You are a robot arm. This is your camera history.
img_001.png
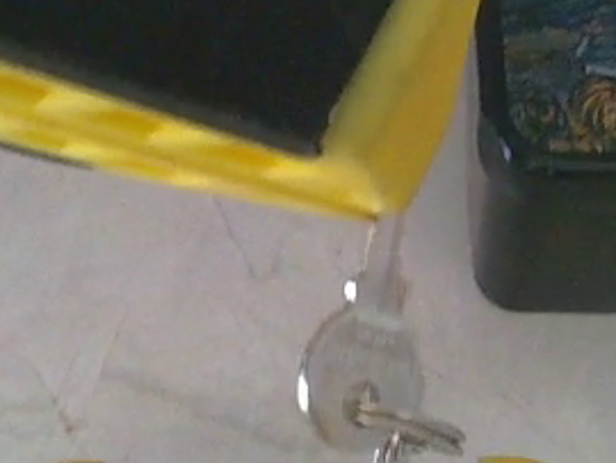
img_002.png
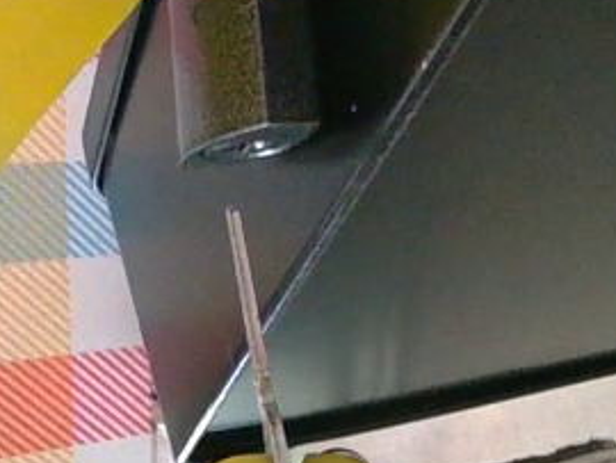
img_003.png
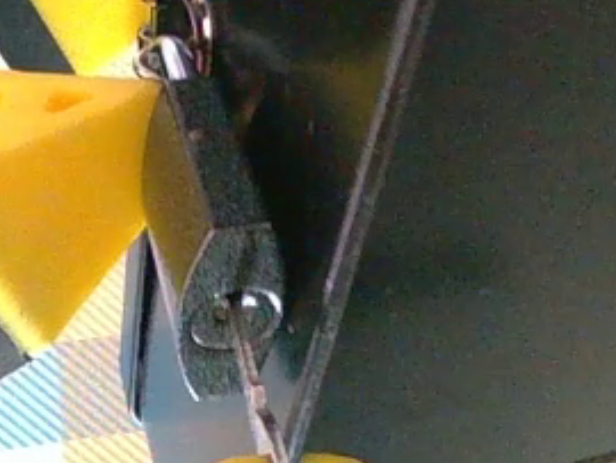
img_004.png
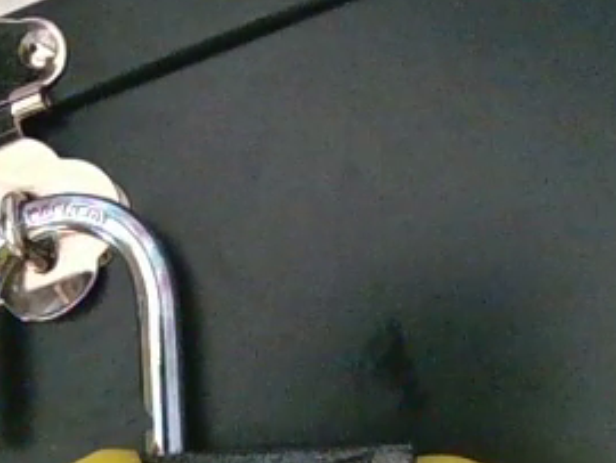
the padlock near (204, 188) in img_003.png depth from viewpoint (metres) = 0.11
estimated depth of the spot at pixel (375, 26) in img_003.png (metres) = 0.09
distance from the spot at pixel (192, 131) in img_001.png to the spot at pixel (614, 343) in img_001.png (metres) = 0.21
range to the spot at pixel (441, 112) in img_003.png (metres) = 0.09
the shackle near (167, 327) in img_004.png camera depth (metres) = 0.11
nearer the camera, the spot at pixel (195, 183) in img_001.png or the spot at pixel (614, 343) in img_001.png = spot at pixel (195, 183) in img_001.png
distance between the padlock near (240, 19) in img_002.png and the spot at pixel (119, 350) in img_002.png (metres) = 0.76
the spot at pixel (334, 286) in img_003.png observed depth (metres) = 0.11
